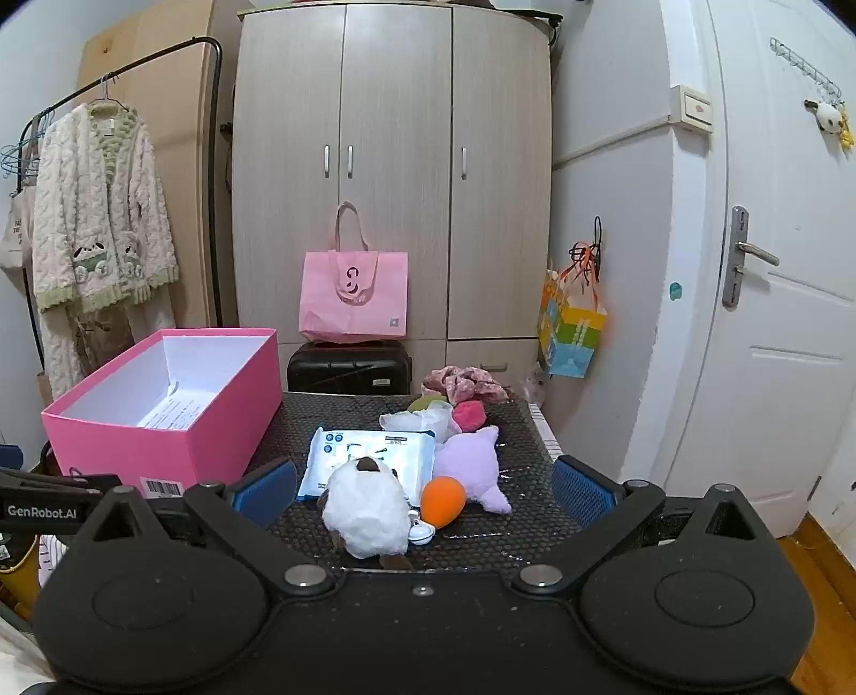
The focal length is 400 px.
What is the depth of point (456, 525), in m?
0.356
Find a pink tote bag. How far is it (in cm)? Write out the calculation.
Position in the image: (352, 293)
Opposite edges: (303, 270), (407, 275)
Apparent span = √((407 - 303)² + (275 - 270)²) = 104 px
Actual span ≈ 31.5 cm
Distance from the camera = focal length · actual span / apparent span = 400 · 31.5 / 104 = 121.2 cm
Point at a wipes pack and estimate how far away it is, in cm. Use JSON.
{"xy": [408, 452], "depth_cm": 39.4}
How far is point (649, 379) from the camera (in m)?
0.757
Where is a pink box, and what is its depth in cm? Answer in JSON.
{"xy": [182, 409], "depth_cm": 52.3}
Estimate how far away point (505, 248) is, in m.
1.273
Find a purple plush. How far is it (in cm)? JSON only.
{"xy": [468, 457], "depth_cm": 39.5}
